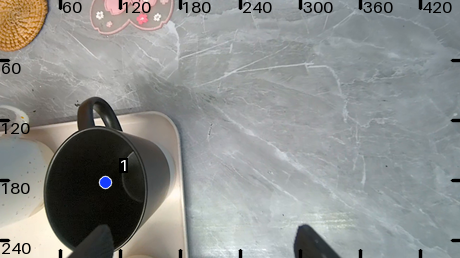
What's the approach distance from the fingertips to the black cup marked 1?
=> 13.0 cm.
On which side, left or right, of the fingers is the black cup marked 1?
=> Left.
